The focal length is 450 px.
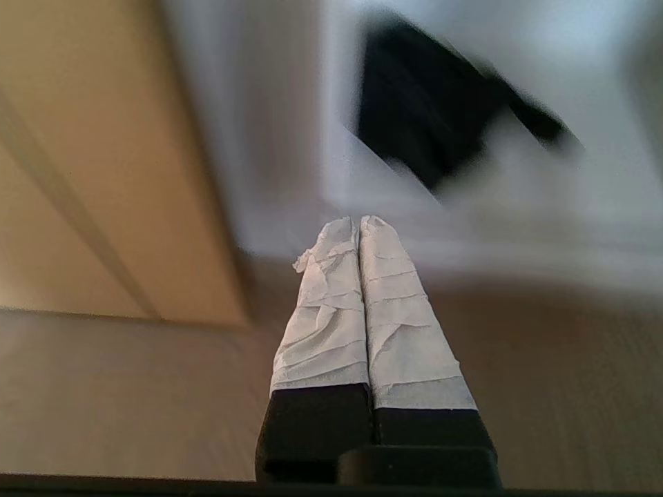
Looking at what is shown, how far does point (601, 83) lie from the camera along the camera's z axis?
3.191ft

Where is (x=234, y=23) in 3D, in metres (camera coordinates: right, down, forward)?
(-0.090, -0.207, 0.409)

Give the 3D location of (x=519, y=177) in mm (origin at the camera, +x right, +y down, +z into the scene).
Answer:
(345, -130, 840)

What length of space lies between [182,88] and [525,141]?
28.45 inches

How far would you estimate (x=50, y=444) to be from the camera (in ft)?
2.073

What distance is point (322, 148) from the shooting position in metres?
0.545

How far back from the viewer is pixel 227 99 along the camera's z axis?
48.0cm

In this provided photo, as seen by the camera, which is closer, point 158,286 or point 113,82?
point 113,82

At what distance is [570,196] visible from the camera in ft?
2.695

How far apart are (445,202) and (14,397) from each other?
30.58 inches

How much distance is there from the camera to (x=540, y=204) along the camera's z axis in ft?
2.663

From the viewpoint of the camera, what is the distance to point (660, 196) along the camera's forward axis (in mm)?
825

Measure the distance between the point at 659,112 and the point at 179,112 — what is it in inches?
38.76

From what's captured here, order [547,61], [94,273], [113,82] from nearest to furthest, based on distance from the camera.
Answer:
[113,82]
[94,273]
[547,61]

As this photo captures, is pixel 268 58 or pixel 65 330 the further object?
pixel 65 330

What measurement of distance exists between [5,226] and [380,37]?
62.4 centimetres

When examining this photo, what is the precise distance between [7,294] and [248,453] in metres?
0.442

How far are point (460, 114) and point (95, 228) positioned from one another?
64.9 cm

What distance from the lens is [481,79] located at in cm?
88.2

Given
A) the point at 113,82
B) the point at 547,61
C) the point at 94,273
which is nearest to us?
the point at 113,82

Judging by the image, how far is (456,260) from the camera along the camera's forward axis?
76.3 centimetres

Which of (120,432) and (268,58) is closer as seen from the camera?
(268,58)

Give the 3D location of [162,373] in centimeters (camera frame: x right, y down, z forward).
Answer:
(-26.9, 19.9, 69.6)
